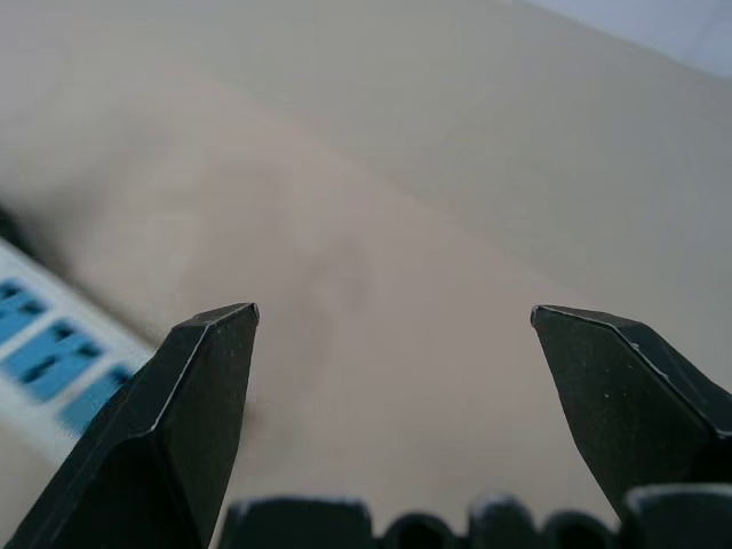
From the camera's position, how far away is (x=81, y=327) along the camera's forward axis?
0.25m

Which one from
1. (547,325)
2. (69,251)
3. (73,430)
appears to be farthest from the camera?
(69,251)

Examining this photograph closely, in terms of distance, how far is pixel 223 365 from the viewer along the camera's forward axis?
0.08m

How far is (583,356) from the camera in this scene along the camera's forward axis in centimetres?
8.4

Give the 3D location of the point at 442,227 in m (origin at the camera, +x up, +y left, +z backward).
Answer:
(0.033, -0.058, -0.322)

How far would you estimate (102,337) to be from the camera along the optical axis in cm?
24.8

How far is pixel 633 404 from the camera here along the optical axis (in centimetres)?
7.0

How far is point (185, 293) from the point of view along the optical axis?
27.0 cm

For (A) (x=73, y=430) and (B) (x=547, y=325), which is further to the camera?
(A) (x=73, y=430)

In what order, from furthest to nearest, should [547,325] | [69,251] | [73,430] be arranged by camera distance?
[69,251] > [73,430] > [547,325]

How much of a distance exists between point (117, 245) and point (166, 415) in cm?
26.2

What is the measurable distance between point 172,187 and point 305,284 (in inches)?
4.92

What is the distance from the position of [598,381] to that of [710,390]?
1.8 centimetres

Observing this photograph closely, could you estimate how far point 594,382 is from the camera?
0.08m

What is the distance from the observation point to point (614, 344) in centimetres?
7.4

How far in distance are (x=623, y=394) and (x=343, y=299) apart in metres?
0.21

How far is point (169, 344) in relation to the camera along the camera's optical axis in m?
0.07

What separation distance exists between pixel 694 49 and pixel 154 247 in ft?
1.92

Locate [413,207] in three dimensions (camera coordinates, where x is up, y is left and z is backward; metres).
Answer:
(0.048, -0.039, -0.331)

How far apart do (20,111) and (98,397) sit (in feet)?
0.87

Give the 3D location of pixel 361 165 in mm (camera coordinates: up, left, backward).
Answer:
(83, -2, -350)

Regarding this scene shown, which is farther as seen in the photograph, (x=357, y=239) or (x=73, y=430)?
(x=357, y=239)
